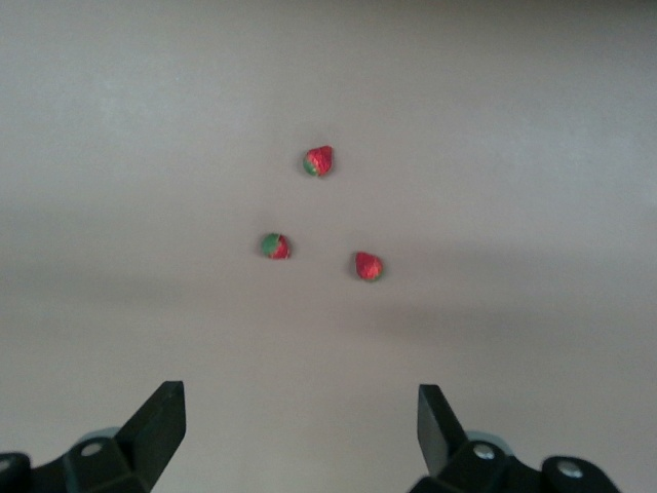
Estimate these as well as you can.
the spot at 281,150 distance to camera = 0.47 m
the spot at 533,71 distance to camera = 0.45 m
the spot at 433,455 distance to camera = 0.13 m
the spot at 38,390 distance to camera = 0.52 m
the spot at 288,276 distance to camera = 0.50 m
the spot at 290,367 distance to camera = 0.52 m
